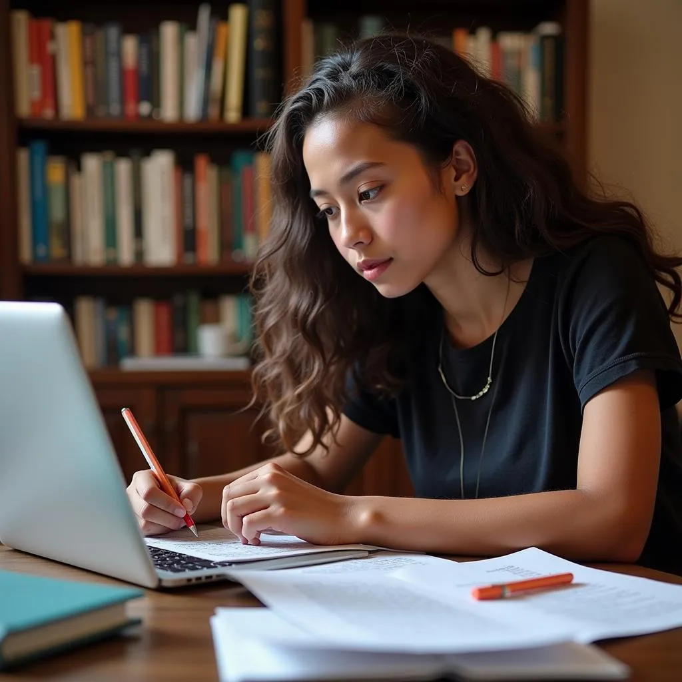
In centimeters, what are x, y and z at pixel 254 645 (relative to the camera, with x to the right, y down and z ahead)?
(-6, 22, 64)

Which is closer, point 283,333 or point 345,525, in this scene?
point 345,525

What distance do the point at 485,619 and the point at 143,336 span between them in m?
2.16

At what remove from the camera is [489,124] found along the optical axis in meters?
1.35

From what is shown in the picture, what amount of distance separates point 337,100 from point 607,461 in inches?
25.9

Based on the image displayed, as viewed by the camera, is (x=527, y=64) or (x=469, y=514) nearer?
(x=469, y=514)

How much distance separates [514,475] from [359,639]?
771mm

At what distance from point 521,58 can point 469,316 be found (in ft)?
4.77

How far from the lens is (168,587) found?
86cm

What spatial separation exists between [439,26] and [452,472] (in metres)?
1.84

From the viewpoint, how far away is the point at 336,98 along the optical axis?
133 cm

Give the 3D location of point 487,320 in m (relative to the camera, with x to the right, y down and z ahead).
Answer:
(0.23, -0.03, 1.43)

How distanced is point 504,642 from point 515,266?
0.86 m

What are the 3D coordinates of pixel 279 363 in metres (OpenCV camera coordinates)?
(-0.11, 0.04, 1.55)

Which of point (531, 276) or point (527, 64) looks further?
point (527, 64)

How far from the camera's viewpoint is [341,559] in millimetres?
930

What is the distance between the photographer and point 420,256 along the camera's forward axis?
1314mm

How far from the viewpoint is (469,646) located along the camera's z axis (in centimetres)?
59

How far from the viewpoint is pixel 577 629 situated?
2.21 feet

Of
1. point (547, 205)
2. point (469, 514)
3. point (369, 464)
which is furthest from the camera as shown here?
point (369, 464)

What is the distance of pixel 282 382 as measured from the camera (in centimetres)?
157

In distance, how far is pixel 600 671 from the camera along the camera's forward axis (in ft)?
1.92

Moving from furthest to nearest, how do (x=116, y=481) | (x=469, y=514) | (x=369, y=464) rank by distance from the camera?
(x=369, y=464) > (x=469, y=514) > (x=116, y=481)
